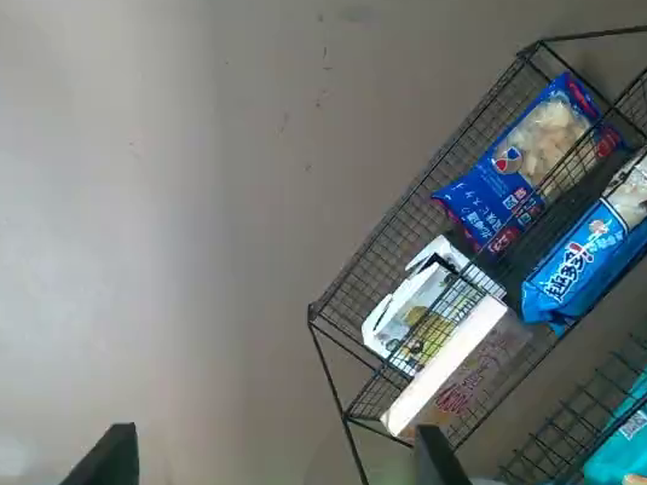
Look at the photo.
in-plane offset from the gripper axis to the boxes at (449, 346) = Right by 135 millimeters, down by 48 millimeters
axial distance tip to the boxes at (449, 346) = 255 millimeters
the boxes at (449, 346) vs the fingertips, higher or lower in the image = Higher
